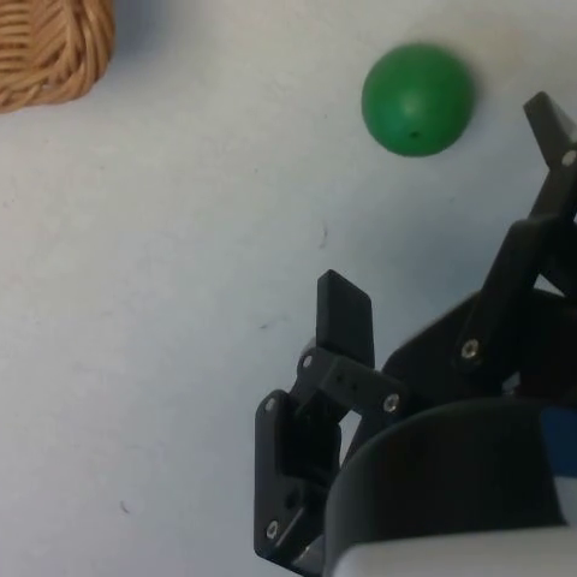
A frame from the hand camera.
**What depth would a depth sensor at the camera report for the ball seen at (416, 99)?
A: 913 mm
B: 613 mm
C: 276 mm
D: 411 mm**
C: 276 mm

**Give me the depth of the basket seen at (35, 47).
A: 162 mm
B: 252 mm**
B: 252 mm

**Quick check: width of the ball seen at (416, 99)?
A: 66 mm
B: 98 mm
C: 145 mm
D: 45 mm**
D: 45 mm

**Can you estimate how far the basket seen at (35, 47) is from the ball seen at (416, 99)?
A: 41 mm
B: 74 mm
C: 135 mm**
C: 135 mm

